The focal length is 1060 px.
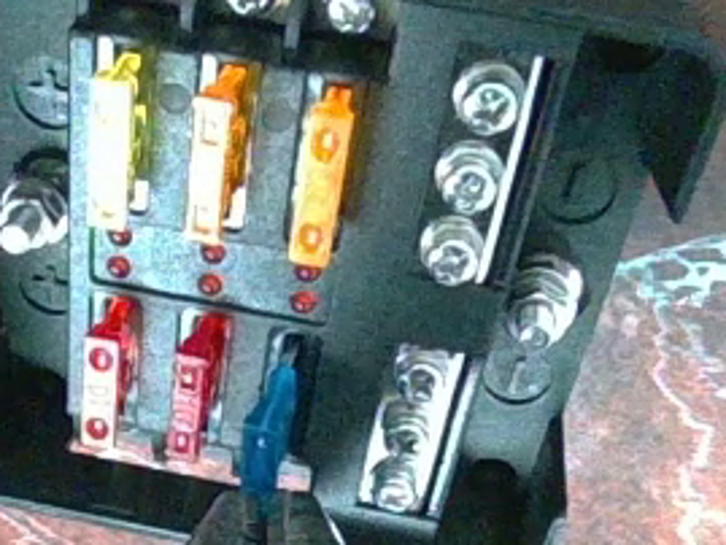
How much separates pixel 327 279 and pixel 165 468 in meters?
0.043

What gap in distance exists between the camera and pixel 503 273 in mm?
134

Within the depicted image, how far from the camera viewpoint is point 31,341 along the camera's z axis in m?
0.161

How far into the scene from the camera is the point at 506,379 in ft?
0.506

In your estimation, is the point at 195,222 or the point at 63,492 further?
the point at 63,492

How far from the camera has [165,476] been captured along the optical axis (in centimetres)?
15.9

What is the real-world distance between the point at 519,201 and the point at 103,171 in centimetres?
5.0

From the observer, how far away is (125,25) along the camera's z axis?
0.410 ft

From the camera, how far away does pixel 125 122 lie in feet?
0.404

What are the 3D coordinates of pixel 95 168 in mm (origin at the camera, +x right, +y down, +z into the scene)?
(-32, -12, 127)

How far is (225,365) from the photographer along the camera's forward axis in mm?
145

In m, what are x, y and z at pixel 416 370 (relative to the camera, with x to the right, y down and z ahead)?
(0.007, 0.013, 0.140)

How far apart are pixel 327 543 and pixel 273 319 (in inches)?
1.38

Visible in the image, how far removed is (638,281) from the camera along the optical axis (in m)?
0.161

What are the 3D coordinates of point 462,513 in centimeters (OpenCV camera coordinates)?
(1.5, 3.7, 16.1)

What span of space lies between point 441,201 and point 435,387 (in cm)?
2.6

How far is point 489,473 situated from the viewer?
163 millimetres

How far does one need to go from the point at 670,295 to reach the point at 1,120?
0.099 metres
